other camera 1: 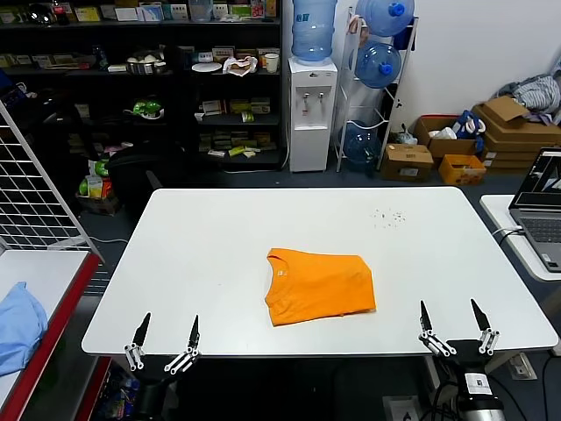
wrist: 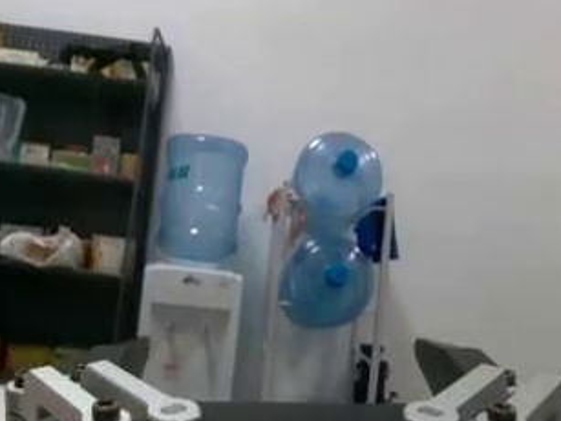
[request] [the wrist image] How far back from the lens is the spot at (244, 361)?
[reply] The spot at (244, 361) sits about 7ft away.
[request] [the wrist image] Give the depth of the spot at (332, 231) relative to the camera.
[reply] Around 6ft.
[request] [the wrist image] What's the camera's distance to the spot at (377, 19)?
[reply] Estimated at 7ft.
